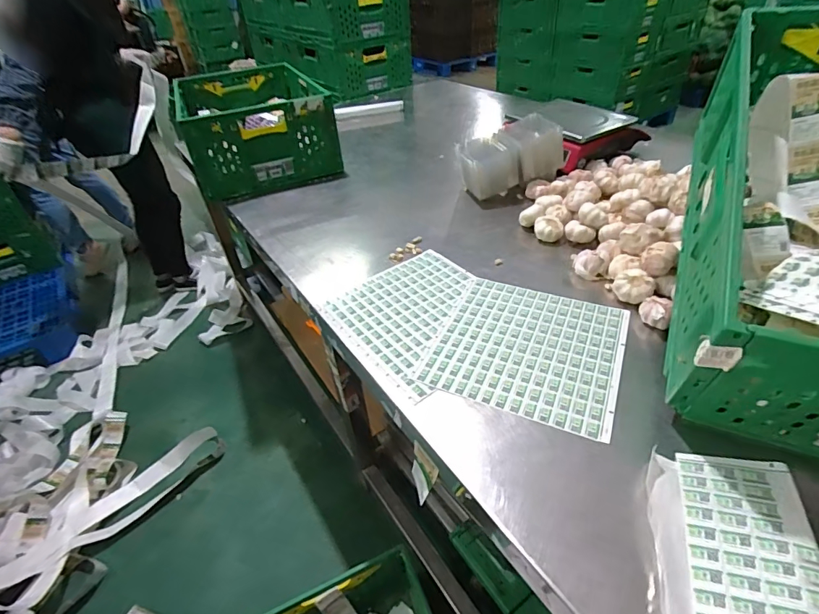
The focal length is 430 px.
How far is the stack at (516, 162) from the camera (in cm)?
108.9
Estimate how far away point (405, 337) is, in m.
0.752
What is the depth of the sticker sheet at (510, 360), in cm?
67.8
